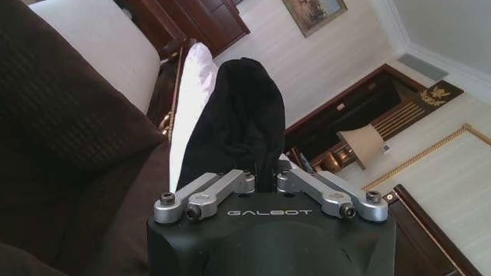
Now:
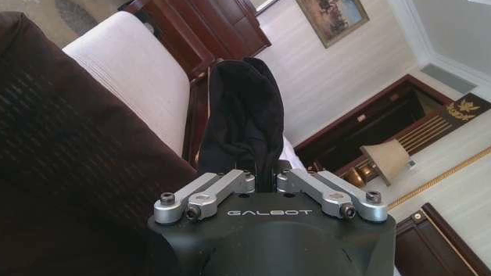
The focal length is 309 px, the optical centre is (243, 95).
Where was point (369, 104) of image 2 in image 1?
[348, 93]
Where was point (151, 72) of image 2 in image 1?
[116, 42]
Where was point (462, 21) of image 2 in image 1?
[434, 10]
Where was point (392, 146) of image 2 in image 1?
[368, 132]
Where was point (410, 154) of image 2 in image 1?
[384, 139]
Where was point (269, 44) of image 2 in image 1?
[248, 32]
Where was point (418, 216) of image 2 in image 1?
[390, 196]
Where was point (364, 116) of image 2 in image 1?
[343, 105]
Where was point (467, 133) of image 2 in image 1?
[439, 118]
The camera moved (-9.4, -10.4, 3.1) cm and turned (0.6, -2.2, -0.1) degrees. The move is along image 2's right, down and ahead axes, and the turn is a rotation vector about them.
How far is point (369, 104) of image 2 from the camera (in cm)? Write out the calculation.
In image 1: (348, 93)
Lens distortion: small
Corrected for the turn = (348, 93) rotated by (-0.6, 2.2, 0.1) degrees = (361, 96)
Parallax in x = 361 - 369 = -8 px, too small to triangulate
Estimated depth: about 398.2 cm
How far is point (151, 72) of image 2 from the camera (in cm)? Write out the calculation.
In image 1: (116, 42)
Lens distortion: small
Corrected for the turn = (116, 42) rotated by (-0.6, 2.2, 0.1) degrees = (130, 46)
Parallax in y = 46 - 72 = -26 px
Pixels from centre = 46 - 95 = -49 px
Depth = (focal length * move down - pixels from centre * move ahead) / parallax = (309 * (-10.4) - (-49) * 3.1) / (-26) = (-3213.6 - (-151.9)) / (-26) = -3061.7 / (-26) = 117.8 cm
